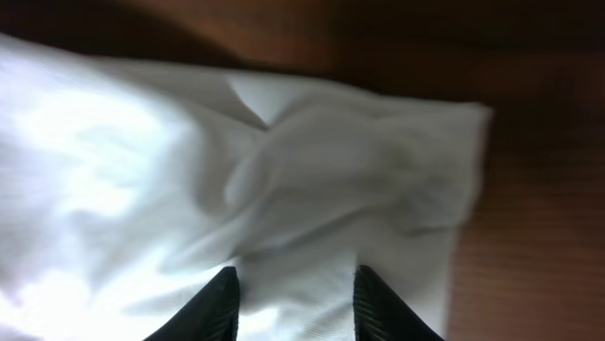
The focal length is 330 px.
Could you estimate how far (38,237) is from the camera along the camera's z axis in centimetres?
12.8

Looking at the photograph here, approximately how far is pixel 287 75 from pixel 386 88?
1.24 inches

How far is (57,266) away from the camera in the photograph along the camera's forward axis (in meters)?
0.130

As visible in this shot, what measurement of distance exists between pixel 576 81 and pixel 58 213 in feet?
0.592

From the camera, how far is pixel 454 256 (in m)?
0.112

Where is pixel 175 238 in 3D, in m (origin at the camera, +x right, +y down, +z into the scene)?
(-0.046, 0.025, 0.117)

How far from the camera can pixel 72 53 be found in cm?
11.6

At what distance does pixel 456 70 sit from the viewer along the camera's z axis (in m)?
0.098

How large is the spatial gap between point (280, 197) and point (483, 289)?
7.7 cm

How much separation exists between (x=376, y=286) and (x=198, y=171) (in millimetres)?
67

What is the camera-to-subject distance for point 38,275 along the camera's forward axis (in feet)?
0.434

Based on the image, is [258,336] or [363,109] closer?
[363,109]

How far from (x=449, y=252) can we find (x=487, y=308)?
2.6cm

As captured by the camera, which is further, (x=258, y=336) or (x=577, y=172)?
(x=258, y=336)

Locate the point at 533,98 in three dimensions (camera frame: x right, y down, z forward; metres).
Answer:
(0.068, -0.021, 0.096)

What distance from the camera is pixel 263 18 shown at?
0.337 feet

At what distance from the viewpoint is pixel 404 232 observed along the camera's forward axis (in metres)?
0.110

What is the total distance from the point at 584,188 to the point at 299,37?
0.099 meters

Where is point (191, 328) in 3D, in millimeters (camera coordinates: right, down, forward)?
(-21, 29, 60)

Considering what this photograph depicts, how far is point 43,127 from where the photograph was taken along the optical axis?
11.5 centimetres
